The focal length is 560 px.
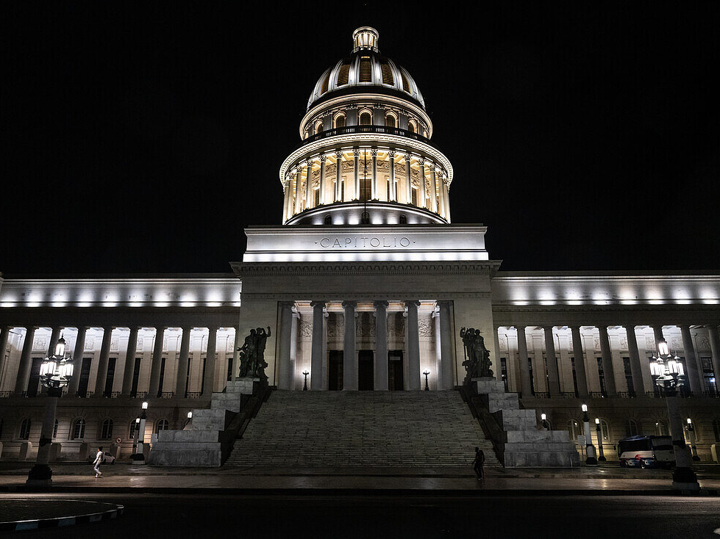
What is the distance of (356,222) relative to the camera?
179 ft

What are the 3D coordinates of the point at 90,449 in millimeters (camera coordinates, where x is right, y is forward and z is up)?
(-20035, 41168, -13336)

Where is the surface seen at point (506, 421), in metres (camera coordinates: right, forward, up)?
(6.74, 25.71, -7.03)

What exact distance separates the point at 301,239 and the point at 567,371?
27398 mm

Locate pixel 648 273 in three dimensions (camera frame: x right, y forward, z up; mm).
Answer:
(26000, 50412, -355)

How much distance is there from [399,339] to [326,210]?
15.3 meters

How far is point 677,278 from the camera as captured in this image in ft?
165

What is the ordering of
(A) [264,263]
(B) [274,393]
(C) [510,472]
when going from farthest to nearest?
(A) [264,263], (B) [274,393], (C) [510,472]

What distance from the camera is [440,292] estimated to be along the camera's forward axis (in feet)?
145

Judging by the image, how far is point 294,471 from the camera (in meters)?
21.5

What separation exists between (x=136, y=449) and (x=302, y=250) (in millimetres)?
19833

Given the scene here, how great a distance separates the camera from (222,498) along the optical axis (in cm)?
1423

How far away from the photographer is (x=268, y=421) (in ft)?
95.6

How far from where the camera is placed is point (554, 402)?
4687 centimetres

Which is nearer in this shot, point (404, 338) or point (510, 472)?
point (510, 472)

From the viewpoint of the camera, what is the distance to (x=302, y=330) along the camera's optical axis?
161 feet

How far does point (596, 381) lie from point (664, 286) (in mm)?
10509

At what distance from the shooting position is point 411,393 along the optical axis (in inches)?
1353

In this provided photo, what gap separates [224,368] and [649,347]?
3945 cm

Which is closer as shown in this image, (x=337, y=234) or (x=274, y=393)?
(x=274, y=393)

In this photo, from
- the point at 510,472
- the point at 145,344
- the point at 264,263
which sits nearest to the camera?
the point at 510,472

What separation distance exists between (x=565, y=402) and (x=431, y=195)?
24941 mm
